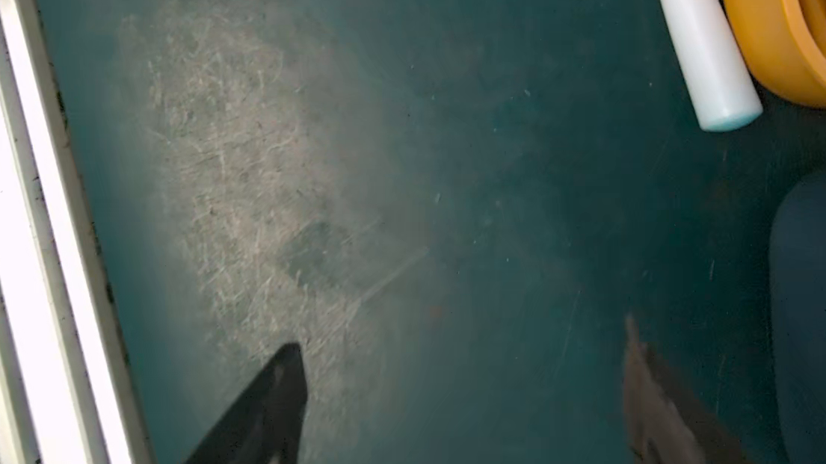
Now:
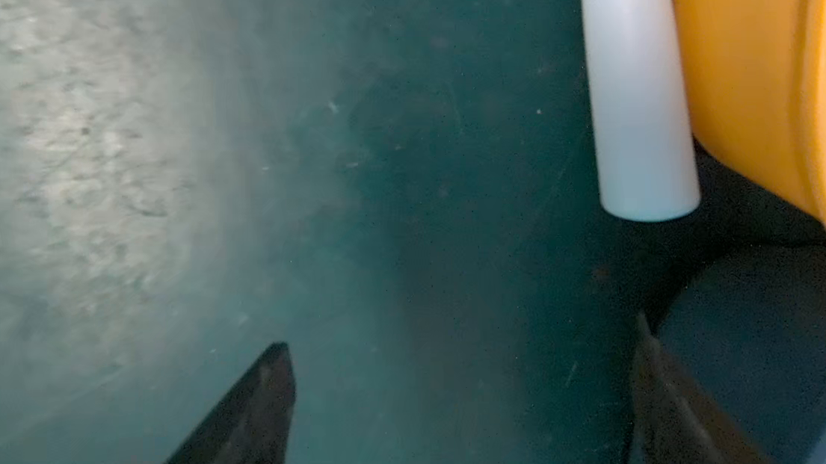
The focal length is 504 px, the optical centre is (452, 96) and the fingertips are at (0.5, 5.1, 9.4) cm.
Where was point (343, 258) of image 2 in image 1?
[543, 183]
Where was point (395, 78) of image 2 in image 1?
[560, 72]
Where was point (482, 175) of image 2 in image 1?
[621, 126]
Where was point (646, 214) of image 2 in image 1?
[728, 124]
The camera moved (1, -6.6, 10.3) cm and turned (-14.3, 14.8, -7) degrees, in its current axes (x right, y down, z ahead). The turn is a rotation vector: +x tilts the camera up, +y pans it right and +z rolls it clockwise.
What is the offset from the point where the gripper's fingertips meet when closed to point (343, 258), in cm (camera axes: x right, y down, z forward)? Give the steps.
Match in image 1: (543, 183)
Lens distortion: small
Corrected for the turn = (543, 183) rotated by (14.3, -14.8, 7) degrees = (408, 58)
Parallax in y = 58 - 258 = -200 px
Pixels from centre = 58 - 96 = -38 px
Depth = (focal length · move down - pixels from centre · move ahead) / parallax = (504 · (-6.6) - (-38) · 10.3) / (-200) = (-3326.4 - (-391.4)) / (-200) = -2935 / (-200) = 14.7 cm
Right of the camera ≈ -3.2 cm
Down from the camera ≈ 4.4 cm
Offset = (right, down, depth) - fingertips = (-3.2, 4.4, 14.7) - (0.5, 5.1, 9.4) = (-3.7, -0.7, 5.3) cm
If I closed now, would that point be between the fingertips? no
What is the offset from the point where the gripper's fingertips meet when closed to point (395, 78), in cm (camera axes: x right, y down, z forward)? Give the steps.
Match in image 1: (560, 72)
Lens distortion: small
Corrected for the turn = (560, 72) rotated by (14.3, -14.8, 7) degrees = (440, -51)
Parallax in y = -51 - 78 = -129 px
Pixels from centre = -51 - 96 = -147 px
Depth = (focal length · move down - pixels from centre · move ahead) / parallax = (504 · (-6.6) - (-147) · 10.3) / (-129) = (-3326.4 - (-1514.1)) / (-129) = -1812.3 / (-129) = 14.0 cm
Right of the camera = (x - centre x) · depth / focal length = (395 - 452) · 14.0 / 504 = -1.6 cm
Down from the camera = (y - centre y) · depth / focal length = (78 - 96) · 14.0 / 504 = -0.5 cm
Offset = (right, down, depth) - fingertips = (-1.6, -0.5, 14.0) - (0.5, 5.1, 9.4) = (-2.1, -5.6, 4.6) cm
If I closed now, would that point be between the fingertips? no
